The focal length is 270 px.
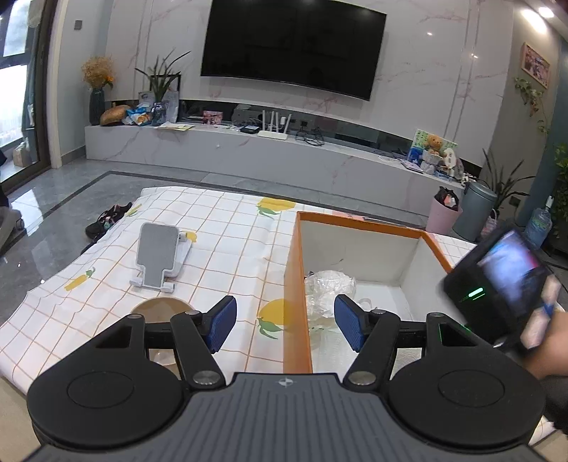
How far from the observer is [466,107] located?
1.498m

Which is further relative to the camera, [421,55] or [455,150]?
[455,150]

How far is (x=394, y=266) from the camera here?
401 mm

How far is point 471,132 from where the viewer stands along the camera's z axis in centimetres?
158.9

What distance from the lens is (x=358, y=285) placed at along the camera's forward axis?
404 millimetres

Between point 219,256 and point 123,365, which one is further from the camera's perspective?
point 219,256

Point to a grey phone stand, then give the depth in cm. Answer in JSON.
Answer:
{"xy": [158, 254], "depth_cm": 32.8}

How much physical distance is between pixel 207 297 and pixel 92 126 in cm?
213.4

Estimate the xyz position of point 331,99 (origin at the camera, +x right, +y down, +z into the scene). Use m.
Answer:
(0.310, -0.943, 1.628)

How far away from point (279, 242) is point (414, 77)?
5.762ft

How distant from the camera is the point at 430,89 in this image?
58.30 inches

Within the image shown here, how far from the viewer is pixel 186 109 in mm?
1743

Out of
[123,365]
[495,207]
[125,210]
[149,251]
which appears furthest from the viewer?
[495,207]

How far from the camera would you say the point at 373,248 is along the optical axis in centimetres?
38.4

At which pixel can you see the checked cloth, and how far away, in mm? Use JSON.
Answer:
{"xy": [231, 242], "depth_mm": 442}

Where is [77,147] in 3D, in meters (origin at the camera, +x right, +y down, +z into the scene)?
(-1.818, -0.784, 1.693)

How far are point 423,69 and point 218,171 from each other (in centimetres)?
163.8

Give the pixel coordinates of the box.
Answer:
(295, 284)

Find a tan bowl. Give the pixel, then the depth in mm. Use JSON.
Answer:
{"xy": [160, 311], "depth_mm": 218}

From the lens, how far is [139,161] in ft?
5.642

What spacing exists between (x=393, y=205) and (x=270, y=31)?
1447 millimetres
